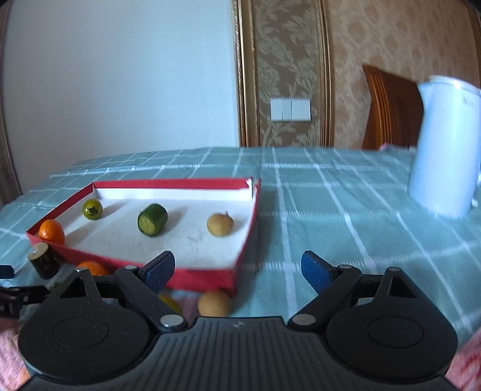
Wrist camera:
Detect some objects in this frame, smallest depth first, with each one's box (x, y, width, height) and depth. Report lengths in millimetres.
- brown round fruit: [198, 290, 33, 27]; 153 mm
- orange fruit: [77, 260, 33, 16]; 159 mm
- orange fruit: [38, 220, 27, 25]; 213 mm
- red and white box: [27, 178, 233, 116]; 222 mm
- brown round fruit: [207, 212, 27, 25]; 249 mm
- green cucumber piece: [137, 204, 31, 32]; 254 mm
- green round fruit: [83, 199, 20, 21]; 287 mm
- white light switch: [281, 98, 11, 24]; 806 mm
- white light switch: [270, 98, 12, 24]; 819 mm
- white light switch: [291, 98, 20, 24]; 823 mm
- brown wooden chair: [362, 64, 62, 85]; 827 mm

